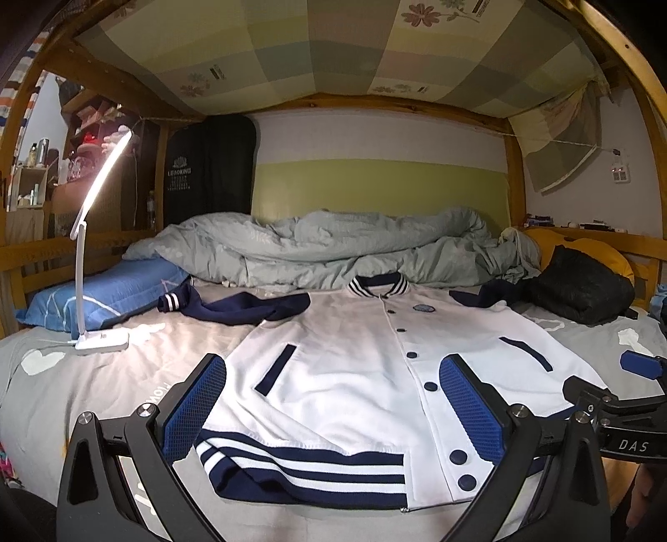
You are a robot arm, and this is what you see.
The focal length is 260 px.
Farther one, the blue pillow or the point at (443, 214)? The point at (443, 214) is deeper.
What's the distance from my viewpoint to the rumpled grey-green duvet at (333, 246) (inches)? It's about 33.7 in away.
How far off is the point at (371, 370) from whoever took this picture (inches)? Approximately 13.5 in.
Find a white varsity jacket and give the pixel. (346, 366)
